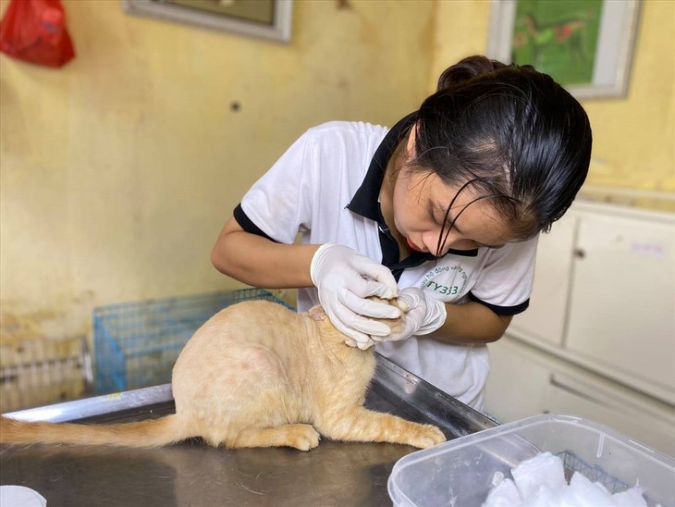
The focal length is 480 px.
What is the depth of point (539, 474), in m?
0.666
